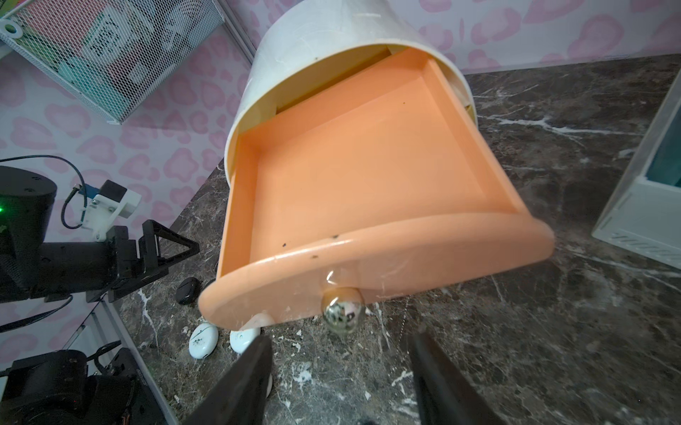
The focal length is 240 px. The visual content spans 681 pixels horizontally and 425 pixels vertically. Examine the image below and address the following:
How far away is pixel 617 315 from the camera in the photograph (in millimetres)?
220

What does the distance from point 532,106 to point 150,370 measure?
75.5 centimetres

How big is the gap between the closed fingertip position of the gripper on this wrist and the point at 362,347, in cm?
22.9

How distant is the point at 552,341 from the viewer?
0.752 feet

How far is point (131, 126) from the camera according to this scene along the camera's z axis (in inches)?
22.80

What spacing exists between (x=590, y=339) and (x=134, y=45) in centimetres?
81.8

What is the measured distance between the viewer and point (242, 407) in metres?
0.08

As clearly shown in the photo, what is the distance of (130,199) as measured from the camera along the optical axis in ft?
1.11

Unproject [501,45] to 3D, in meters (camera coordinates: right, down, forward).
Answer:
(0.298, -0.285, 0.432)

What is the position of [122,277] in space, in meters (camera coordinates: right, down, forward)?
(-0.253, 0.070, 0.279)

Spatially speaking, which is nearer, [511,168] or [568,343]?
[568,343]

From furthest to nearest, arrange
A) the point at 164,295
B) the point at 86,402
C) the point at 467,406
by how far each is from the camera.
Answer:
the point at 164,295
the point at 86,402
the point at 467,406

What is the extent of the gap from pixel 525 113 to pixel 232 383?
47.5cm

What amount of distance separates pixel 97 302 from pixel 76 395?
0.38m

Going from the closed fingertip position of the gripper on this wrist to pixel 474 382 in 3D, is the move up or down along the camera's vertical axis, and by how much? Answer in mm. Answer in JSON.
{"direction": "down", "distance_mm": 107}

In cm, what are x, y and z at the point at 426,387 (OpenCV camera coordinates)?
(2.9, 5.4, 7.8)

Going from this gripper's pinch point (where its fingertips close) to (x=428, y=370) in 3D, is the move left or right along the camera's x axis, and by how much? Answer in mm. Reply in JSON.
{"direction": "right", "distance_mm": 29}

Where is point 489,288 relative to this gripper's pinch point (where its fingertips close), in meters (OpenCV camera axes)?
(0.173, 0.030, 0.176)

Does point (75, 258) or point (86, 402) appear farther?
point (86, 402)

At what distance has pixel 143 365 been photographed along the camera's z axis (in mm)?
432

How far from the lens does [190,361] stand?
0.39 meters

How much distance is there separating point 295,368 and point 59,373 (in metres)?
0.31

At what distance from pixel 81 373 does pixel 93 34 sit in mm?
548

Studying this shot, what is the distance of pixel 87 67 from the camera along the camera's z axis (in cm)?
43.9

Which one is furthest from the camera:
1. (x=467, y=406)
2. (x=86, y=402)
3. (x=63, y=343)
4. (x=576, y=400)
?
(x=63, y=343)

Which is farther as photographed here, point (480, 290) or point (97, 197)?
point (97, 197)

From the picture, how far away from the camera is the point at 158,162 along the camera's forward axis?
0.64 m
